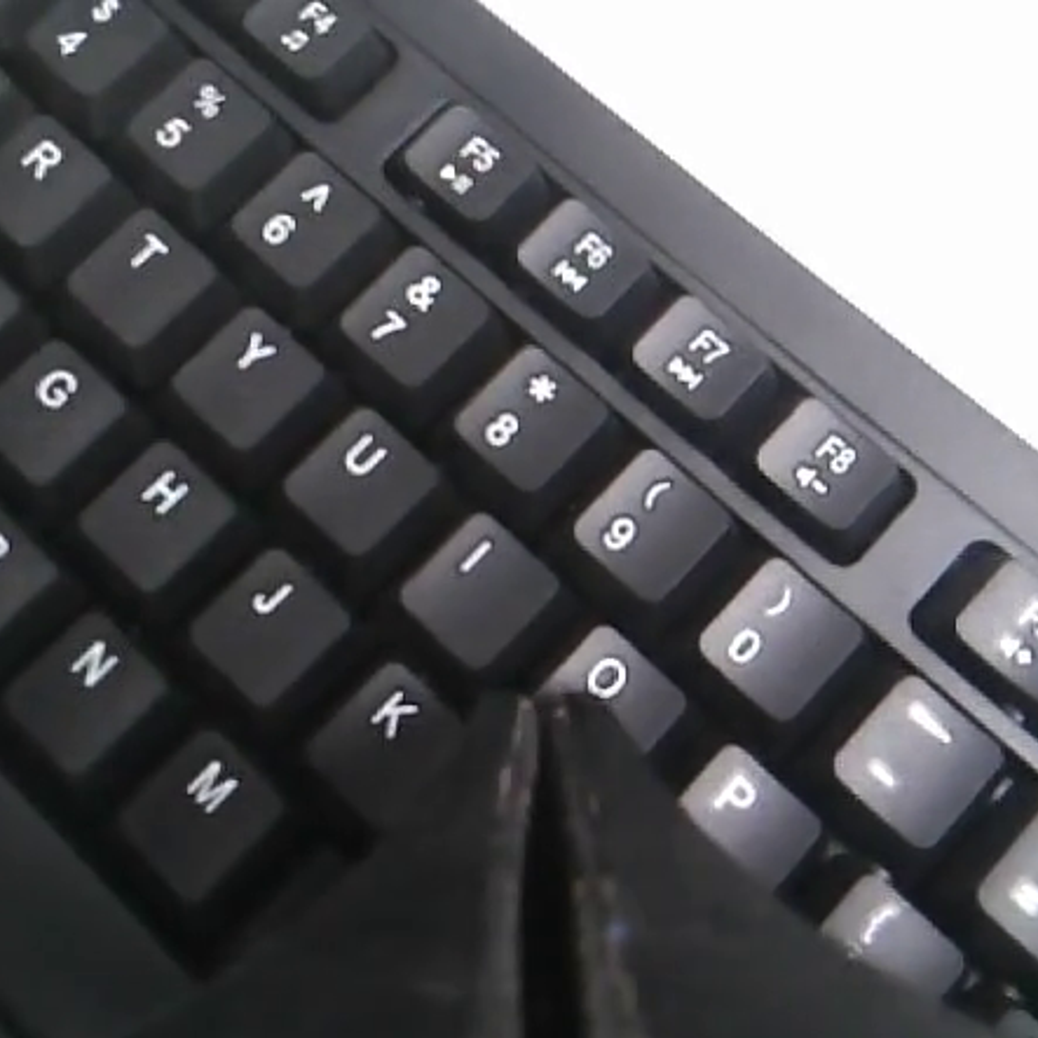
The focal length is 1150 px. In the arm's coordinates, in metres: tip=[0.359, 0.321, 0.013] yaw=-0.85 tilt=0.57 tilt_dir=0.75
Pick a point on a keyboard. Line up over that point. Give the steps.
Keyboard: at (272, 385)
Where the gripper would land: (537, 836)
Offset right in the image: about -0.032 m
Offset up in the image: about 0.052 m
Image right, in the arm's axes = (cos(yaw), sin(yaw)) = (cos(-0.85), sin(-0.85)) = (0.660, -0.751)
Image up, in the arm's axes = (-sin(yaw), cos(yaw)) = (0.751, 0.660)
Move = offset right * image right + offset up * image up = -0.032 * (0.660, -0.751) + 0.052 * (0.751, 0.660) = (0.018, 0.058) m
Goal = tip + move = (0.359, 0.321) + (0.018, 0.058) = (0.377, 0.379) m
Length of the move = sqrt(0.018^2 + 0.058^2) = 0.061 m
Lined up already (within 0.02 m)? 0.061 >= 0.02, so no
